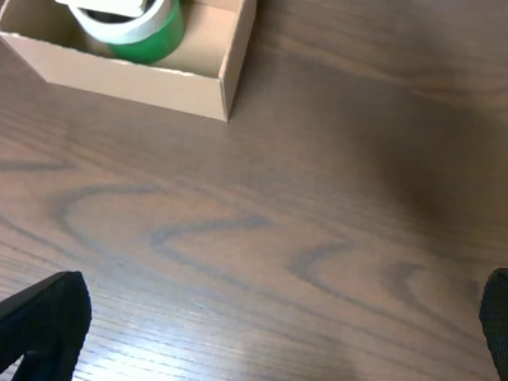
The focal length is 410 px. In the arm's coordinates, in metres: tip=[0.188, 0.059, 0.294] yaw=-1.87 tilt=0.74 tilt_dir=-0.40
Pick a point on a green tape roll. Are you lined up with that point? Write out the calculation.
Green tape roll: at (144, 51)
Where the gripper would land if it went straight down: (256, 287)
Offset right in the picture ≈ -0.114 m
Offset up in the picture ≈ 0.218 m
Picture right, in the arm's axes = (cos(yaw), sin(yaw)) = (cos(-1.87), sin(-1.87)) = (-0.295, -0.956)
Picture up, in the arm's axes = (-sin(yaw), cos(yaw)) = (0.956, -0.295)
Move = offset right * picture right + offset up * picture up = -0.114 * (-0.295, -0.956) + 0.218 * (0.956, -0.295) = (0.242, 0.045) m
New position = tip + move = (0.188, 0.059) + (0.242, 0.045) = (0.430, 0.104) m
Length of the move = sqrt(0.242^2 + 0.045^2) = 0.246 m
Lined up (within 0.02 m)? 0.246 >= 0.02, so no
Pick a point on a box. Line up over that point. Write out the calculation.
Box: at (187, 83)
Where the gripper would land if it went straight down: (256, 287)
Offset right in the picture ≈ -0.062 m
Offset up in the picture ≈ 0.162 m
Picture right, in the arm's axes = (cos(yaw), sin(yaw)) = (cos(-1.87), sin(-1.87)) = (-0.295, -0.956)
Picture up, in the arm's axes = (-sin(yaw), cos(yaw)) = (0.956, -0.295)
Move = offset right * picture right + offset up * picture up = -0.062 * (-0.295, -0.956) + 0.162 * (0.956, -0.295) = (0.173, 0.011) m
New position = tip + move = (0.188, 0.059) + (0.173, 0.011) = (0.361, 0.070) m
Length of the move = sqrt(0.173^2 + 0.011^2) = 0.173 m
Lined up before the move (within 0.02 m)? 0.173 >= 0.02, so no
